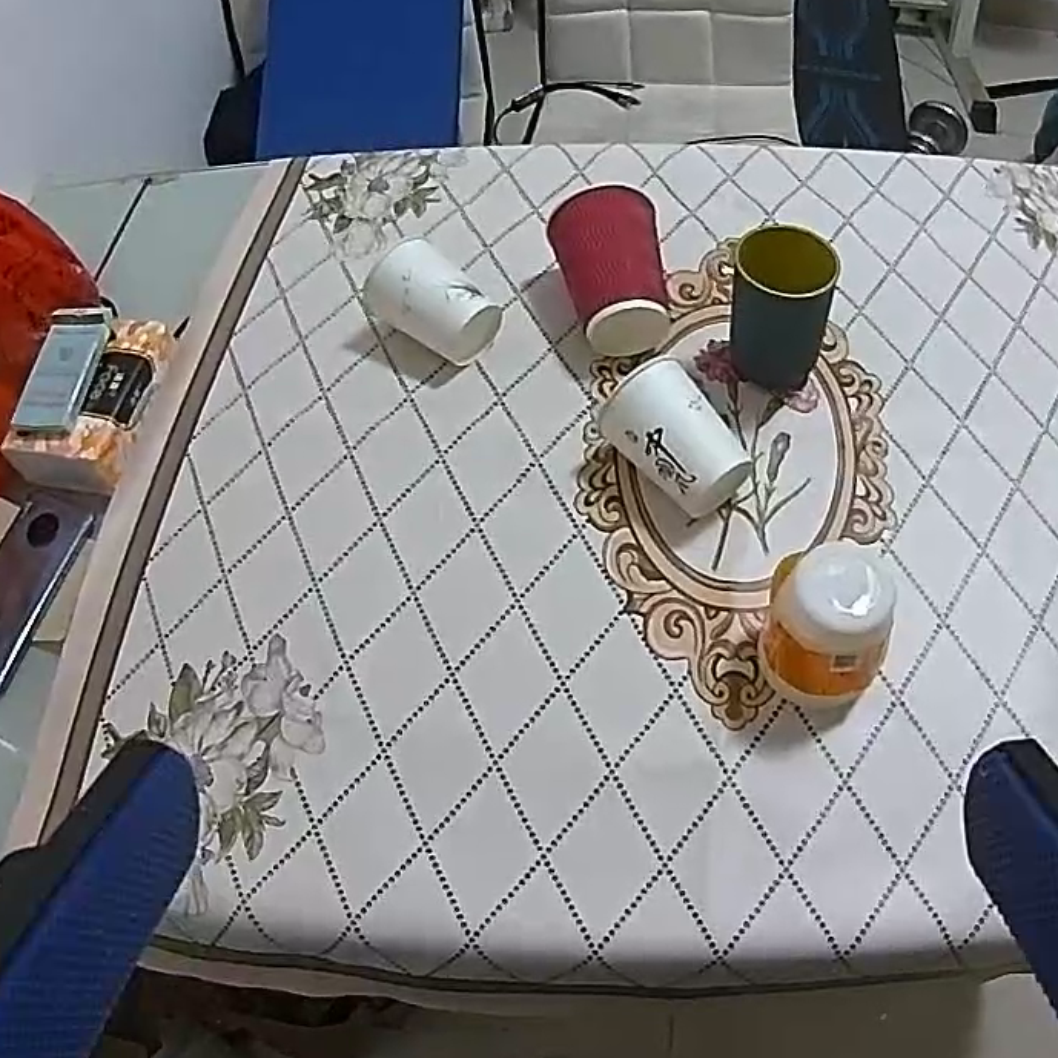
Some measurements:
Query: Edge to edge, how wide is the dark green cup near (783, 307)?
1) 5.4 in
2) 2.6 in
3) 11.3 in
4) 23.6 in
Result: 2
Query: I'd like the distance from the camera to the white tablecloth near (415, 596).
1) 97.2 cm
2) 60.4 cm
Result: 2
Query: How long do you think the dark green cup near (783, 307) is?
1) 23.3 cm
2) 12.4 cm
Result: 2
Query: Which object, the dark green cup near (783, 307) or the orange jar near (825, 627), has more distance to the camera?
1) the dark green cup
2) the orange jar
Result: 1
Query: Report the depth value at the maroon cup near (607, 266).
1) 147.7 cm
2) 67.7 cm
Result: 2
